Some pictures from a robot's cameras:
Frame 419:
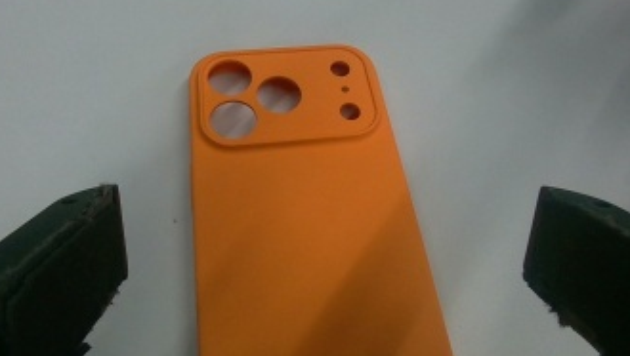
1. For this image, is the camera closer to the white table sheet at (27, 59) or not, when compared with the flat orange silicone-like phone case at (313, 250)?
no
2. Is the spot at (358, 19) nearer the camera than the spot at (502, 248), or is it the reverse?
spot at (502, 248)
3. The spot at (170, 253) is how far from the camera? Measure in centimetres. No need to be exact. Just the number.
14
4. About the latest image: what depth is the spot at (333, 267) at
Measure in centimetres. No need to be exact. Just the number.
13
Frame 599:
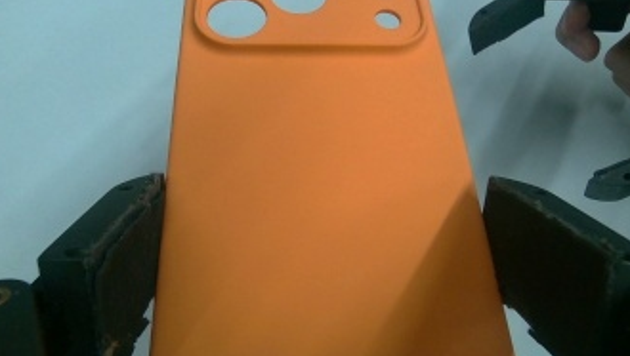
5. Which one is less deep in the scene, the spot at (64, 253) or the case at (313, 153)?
spot at (64, 253)
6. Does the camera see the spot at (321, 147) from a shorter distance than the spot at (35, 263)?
yes
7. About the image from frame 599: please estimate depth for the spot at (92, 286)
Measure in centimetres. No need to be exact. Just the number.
6
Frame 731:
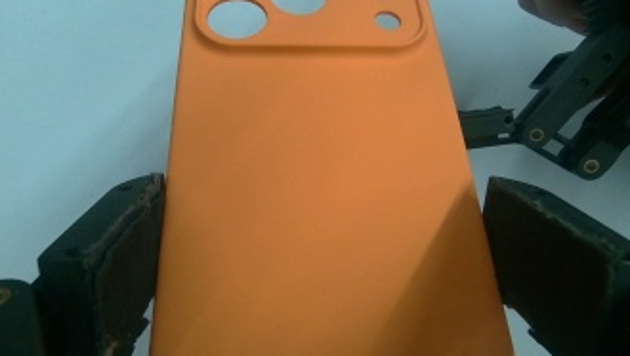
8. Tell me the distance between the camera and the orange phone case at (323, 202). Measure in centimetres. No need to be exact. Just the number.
10
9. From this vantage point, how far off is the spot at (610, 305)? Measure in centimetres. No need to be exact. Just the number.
7
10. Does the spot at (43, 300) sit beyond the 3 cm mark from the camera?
yes
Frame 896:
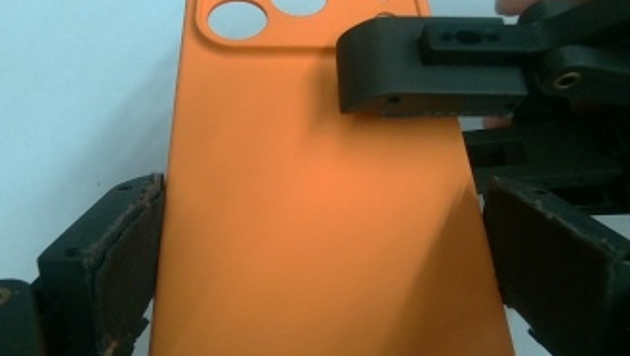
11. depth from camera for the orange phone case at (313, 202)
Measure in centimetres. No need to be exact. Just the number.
10
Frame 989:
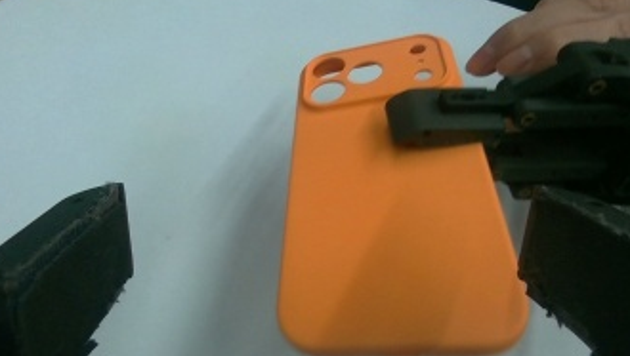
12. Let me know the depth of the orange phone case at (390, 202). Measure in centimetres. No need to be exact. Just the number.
14
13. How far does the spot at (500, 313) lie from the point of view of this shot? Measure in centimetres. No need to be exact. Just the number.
12
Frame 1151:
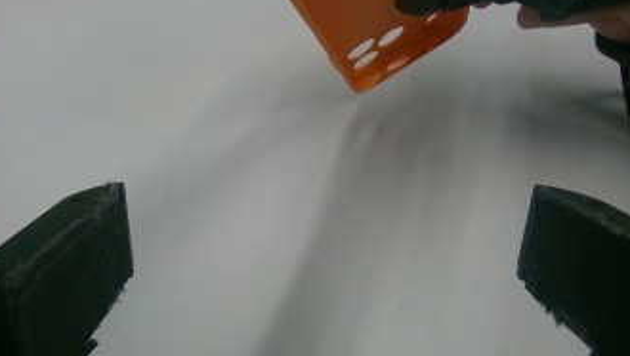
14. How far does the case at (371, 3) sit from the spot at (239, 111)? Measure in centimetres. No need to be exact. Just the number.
11
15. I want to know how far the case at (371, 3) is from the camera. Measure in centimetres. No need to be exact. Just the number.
18
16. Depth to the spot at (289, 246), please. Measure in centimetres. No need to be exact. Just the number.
20
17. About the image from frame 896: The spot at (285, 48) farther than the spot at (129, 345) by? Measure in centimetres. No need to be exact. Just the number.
5
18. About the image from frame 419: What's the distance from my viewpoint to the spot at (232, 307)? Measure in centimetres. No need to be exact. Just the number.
12
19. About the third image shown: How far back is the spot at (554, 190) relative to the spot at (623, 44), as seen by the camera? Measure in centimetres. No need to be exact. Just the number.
12
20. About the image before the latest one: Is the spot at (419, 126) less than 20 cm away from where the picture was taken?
yes
